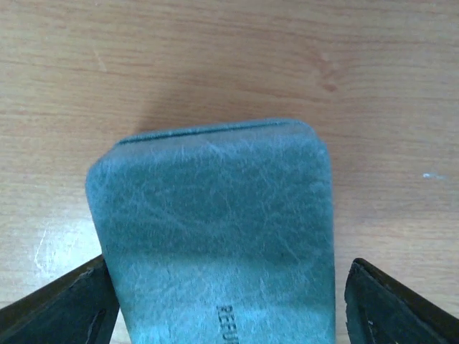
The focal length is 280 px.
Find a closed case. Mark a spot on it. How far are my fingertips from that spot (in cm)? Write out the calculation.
Where the fingertips would meet: at (233, 266), depth ≈ 9.6 cm
Closed case: at (215, 208), depth ≈ 7.3 cm
Forward = object depth - fingertip depth = 7.3 - 9.6 = -2.3 cm
Right of the fingertips ≈ -0.5 cm
Down from the fingertips ≈ -2.3 cm
Straight-line distance = √(forward² + right² + down²) = √((-2.3)² + (-0.5)² + (-2.3)²) = 3.3 cm
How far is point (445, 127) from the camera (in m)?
0.099
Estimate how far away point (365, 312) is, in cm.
7.9
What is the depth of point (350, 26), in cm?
9.0
